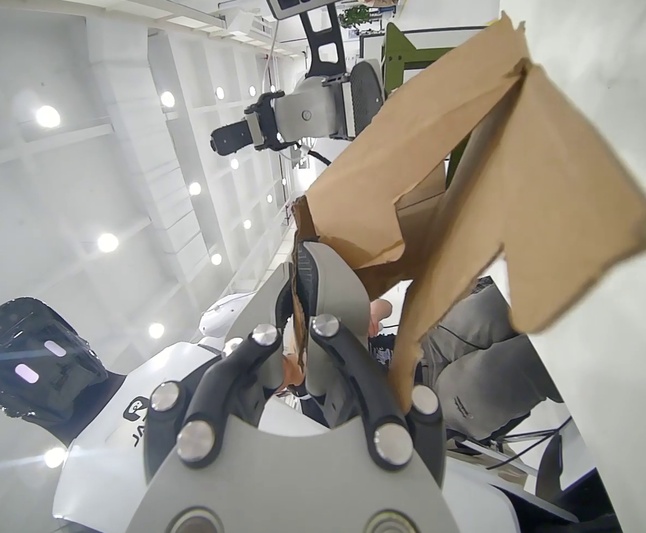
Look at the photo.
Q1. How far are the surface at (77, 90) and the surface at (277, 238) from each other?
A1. 4.727 meters

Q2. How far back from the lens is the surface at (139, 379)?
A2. 0.374 meters

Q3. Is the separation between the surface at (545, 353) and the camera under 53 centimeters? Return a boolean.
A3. true

